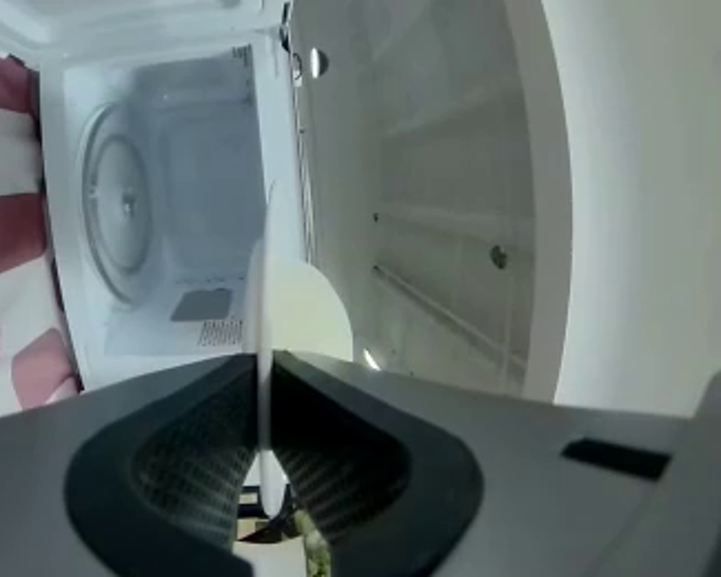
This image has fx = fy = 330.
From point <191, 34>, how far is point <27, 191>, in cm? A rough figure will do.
around 21 centimeters
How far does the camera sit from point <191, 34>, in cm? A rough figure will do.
around 19 centimeters
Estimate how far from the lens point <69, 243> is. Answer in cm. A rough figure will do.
around 23 centimeters
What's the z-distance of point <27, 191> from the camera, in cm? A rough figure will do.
around 20 centimeters
